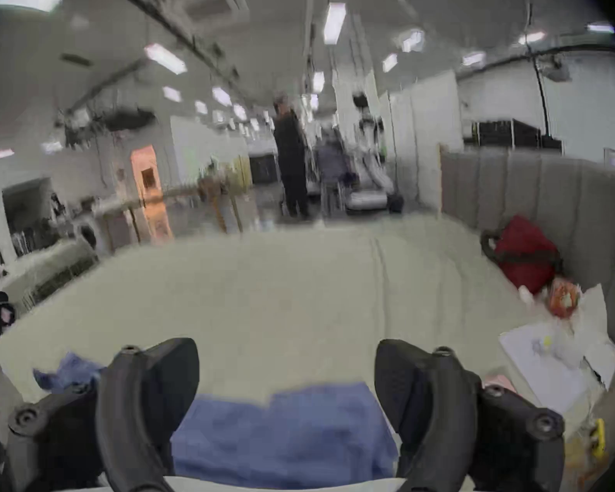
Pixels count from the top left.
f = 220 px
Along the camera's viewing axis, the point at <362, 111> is 223.4 cm out.
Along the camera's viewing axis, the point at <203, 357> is 36.3 cm out.
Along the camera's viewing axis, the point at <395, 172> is 379.0 cm out.
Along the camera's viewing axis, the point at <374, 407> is 25.8 cm out.
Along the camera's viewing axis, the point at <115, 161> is 517.1 cm out.
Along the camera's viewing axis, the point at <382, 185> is 250.4 cm out.
